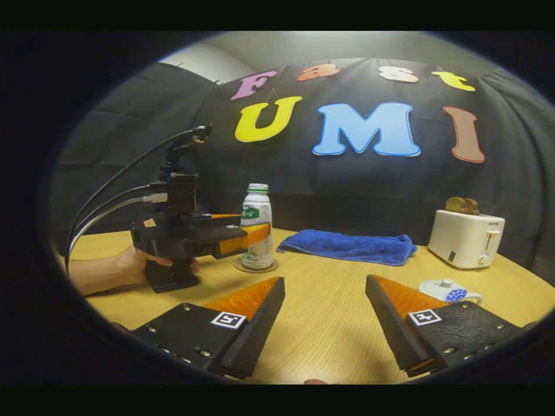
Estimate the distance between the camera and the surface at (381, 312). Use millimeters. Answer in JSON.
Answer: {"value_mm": 90}
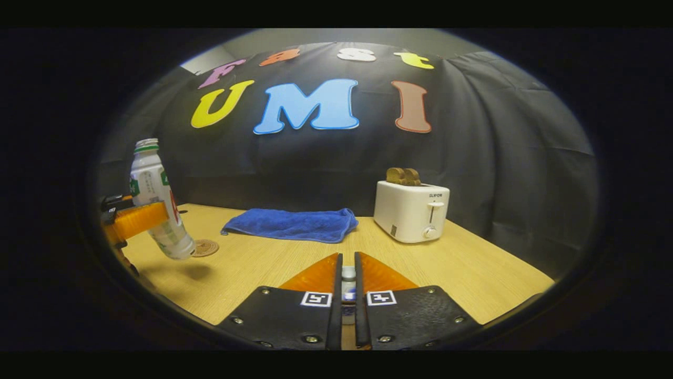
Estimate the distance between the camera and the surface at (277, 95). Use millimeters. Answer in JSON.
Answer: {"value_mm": 544}
